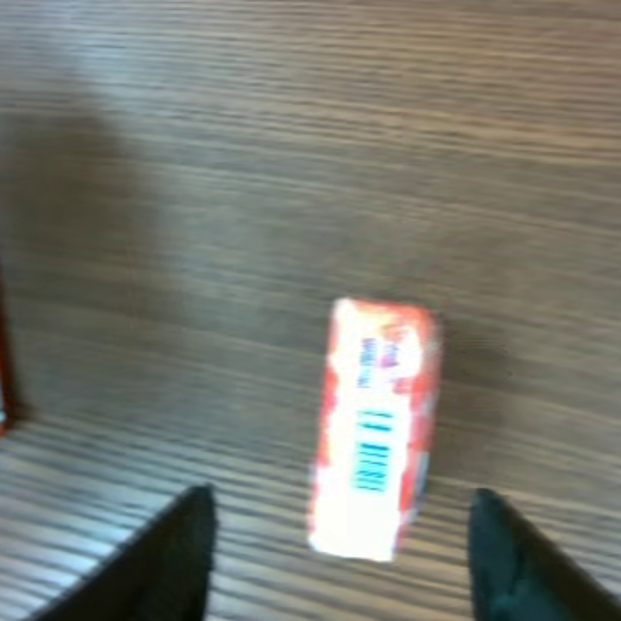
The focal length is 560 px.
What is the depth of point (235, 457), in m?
0.221
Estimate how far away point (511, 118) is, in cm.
20.0
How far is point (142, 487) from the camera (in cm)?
22.9
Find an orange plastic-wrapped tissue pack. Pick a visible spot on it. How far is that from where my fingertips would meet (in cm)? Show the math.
Where the fingertips would meet: at (340, 514), depth ≈ 9.5 cm
Orange plastic-wrapped tissue pack: at (383, 344), depth ≈ 15.5 cm
Forward = object depth − fingertip depth = 15.5 − 9.5 = 6.0 cm
Right of the fingertips ≈ 1.2 cm
Down from the fingertips ≈ -2.5 cm
Total distance = √(forward² + right² + down²) = √(6.0² + 1.2² + (-2.5)²) = 6.6 cm
